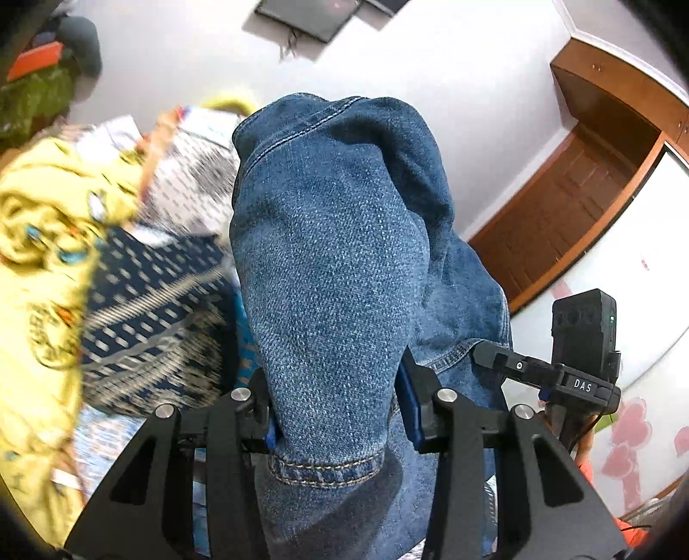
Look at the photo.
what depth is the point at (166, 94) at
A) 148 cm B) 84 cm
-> B
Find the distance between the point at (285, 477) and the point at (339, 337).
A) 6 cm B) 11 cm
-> A
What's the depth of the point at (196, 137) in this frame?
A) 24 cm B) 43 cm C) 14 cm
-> B
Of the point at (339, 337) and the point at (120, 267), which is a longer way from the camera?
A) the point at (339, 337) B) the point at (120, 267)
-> B
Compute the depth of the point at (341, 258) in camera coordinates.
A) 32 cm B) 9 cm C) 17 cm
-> B
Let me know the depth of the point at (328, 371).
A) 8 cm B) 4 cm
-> A
